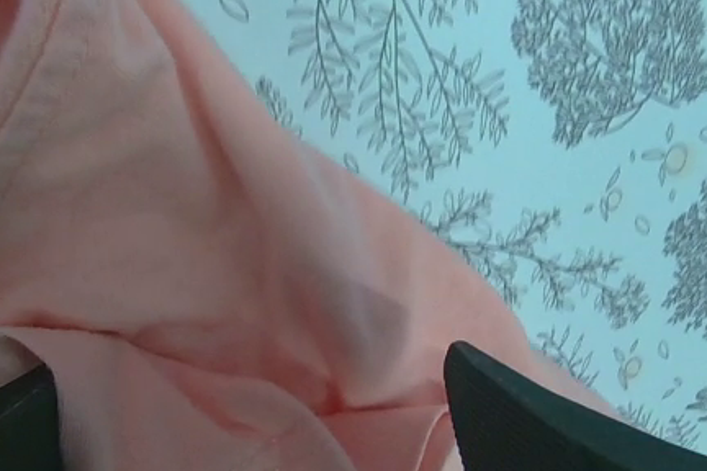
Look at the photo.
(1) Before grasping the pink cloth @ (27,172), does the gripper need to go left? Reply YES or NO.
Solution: YES.
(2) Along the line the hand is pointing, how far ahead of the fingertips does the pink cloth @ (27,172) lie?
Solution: Approximately 1.2 centimeters.
